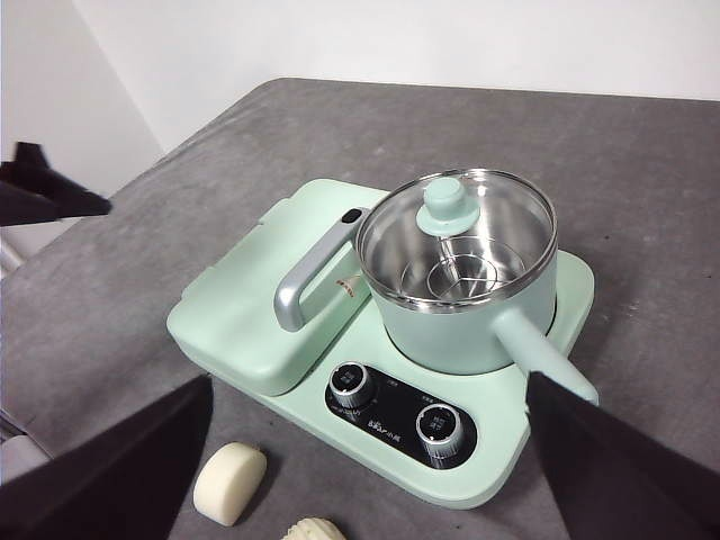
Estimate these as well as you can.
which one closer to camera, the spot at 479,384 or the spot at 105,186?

spot at 479,384

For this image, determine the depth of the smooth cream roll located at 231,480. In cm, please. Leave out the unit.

42

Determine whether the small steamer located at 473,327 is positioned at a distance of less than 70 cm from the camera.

yes

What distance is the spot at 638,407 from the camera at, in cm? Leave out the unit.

41

